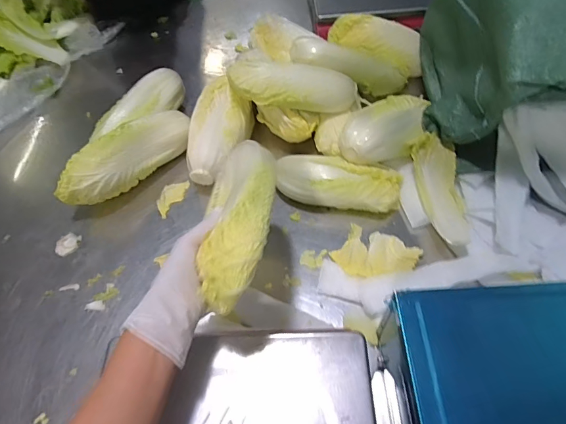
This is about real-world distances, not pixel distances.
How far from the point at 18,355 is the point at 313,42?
2.235 feet

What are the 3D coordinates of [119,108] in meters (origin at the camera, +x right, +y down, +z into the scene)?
(-0.310, -0.197, 0.738)

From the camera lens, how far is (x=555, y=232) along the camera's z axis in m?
0.590

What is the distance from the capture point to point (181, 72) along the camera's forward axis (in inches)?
35.40

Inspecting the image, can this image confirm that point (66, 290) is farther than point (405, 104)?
No

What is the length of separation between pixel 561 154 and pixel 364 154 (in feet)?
0.914

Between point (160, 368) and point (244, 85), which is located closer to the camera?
point (160, 368)

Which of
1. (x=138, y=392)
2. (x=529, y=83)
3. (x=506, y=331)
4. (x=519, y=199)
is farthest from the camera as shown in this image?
(x=519, y=199)

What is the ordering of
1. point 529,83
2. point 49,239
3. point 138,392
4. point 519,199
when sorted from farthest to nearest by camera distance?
point 49,239 → point 519,199 → point 529,83 → point 138,392

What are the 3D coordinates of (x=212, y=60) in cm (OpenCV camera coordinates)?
(-16.5, -35.4, 90.9)

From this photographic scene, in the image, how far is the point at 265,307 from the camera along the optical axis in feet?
1.830

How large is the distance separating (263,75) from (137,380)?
50.2cm

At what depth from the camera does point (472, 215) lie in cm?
61.9

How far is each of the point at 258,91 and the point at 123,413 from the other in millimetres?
505

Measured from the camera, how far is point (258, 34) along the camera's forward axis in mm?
826

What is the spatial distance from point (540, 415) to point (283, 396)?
23.7 centimetres

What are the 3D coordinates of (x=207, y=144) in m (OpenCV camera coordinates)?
(-0.128, -0.114, 0.660)

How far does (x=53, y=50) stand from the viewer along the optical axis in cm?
93.3

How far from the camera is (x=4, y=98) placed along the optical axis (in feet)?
2.721

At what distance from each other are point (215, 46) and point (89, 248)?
0.567m

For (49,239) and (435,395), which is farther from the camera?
(49,239)

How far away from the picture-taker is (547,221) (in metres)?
0.606

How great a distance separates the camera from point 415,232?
2.092 feet
